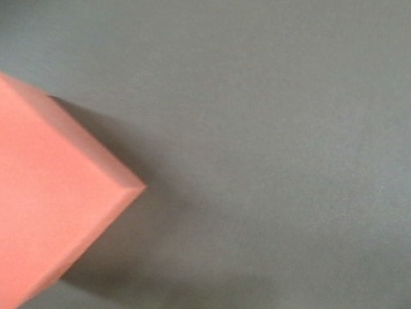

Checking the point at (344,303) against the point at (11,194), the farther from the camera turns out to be the point at (344,303).
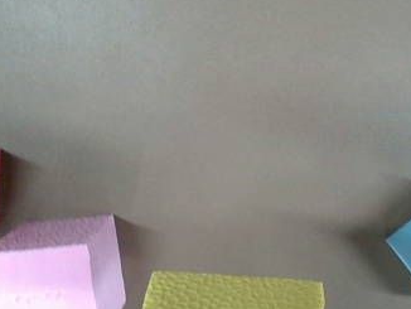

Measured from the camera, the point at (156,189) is 13.0 inches away.
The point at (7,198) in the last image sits 13.3 inches from the camera.
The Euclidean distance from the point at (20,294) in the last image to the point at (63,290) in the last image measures 1.0 inches.
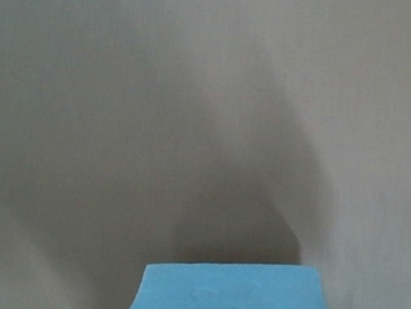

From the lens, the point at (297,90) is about 6.7 inches away.
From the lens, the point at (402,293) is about 7.0 inches away.
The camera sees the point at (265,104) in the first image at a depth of 9.0 inches.
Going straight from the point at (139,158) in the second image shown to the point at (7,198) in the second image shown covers 3.6 inches.
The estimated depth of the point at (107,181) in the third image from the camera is 6.9 inches.
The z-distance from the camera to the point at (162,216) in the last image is 7.0 inches.
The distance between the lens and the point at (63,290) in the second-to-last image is 11.1 inches.
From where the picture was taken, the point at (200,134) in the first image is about 9.0 inches away.
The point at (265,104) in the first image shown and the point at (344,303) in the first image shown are 4.0 inches apart.
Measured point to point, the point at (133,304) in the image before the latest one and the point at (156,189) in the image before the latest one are 3.4 inches apart.
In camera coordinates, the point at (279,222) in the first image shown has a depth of 8.9 inches.
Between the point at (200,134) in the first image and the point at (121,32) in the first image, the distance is 2.3 inches.
